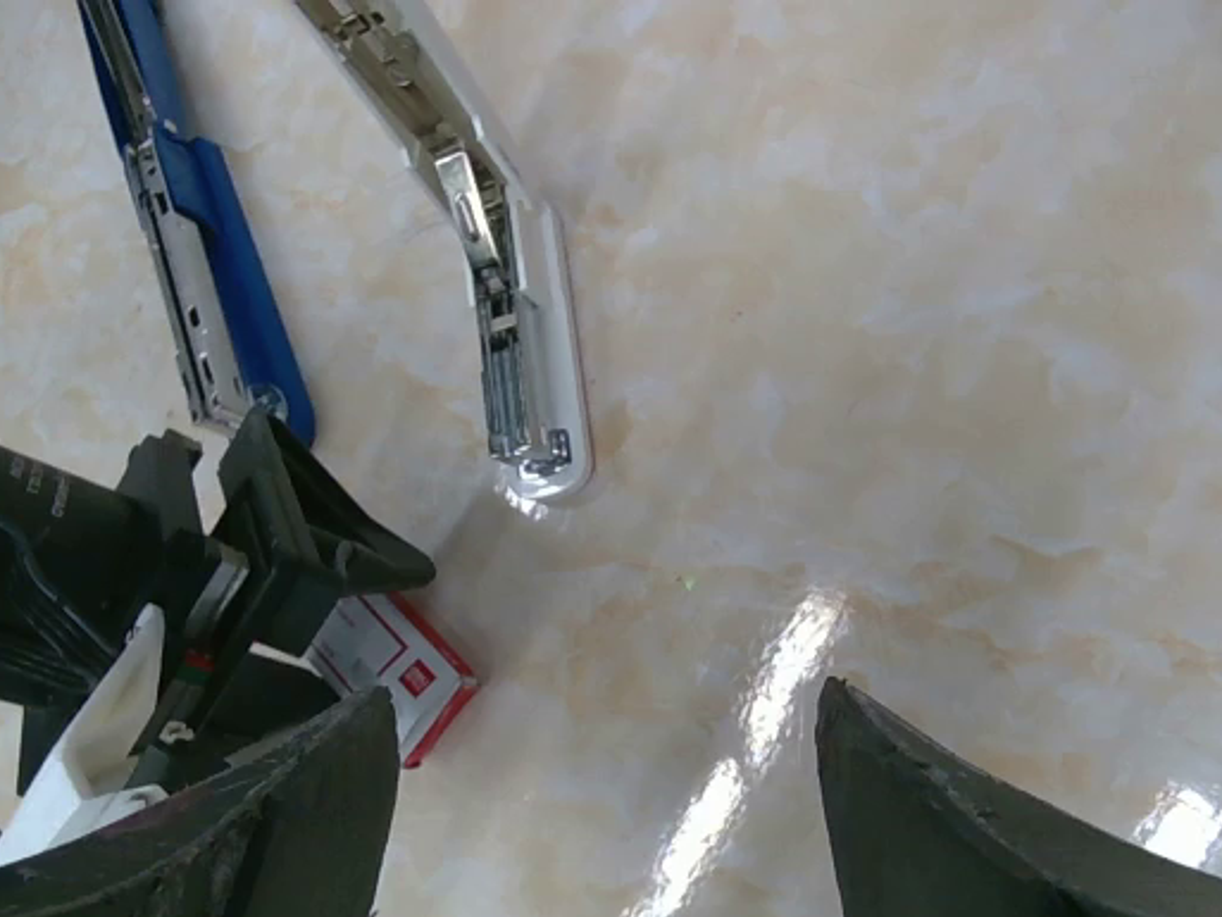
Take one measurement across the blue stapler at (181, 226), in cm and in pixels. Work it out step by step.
Physical size ≈ 3.7 cm
Edge pixels: (149, 237), (239, 207)
Size in pixels = √((239 - 149)² + (237 - 207)²) = 95 px
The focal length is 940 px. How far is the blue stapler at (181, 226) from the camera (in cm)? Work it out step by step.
Distance = focal length · physical size / size in pixels = 940 · 3.7 / 95 = 36.6 cm
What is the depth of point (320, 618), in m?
0.21
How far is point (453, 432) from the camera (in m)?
0.33
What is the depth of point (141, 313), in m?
0.40
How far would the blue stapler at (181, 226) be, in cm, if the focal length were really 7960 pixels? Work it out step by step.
Distance = focal length · physical size / size in pixels = 7960 · 3.7 / 95 = 310.0 cm
